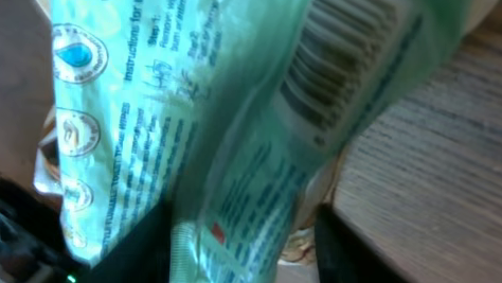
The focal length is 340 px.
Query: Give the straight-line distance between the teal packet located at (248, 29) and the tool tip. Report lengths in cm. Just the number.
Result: 5.7
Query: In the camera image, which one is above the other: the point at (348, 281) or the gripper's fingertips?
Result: the gripper's fingertips
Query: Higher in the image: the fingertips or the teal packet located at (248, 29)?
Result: the teal packet located at (248, 29)
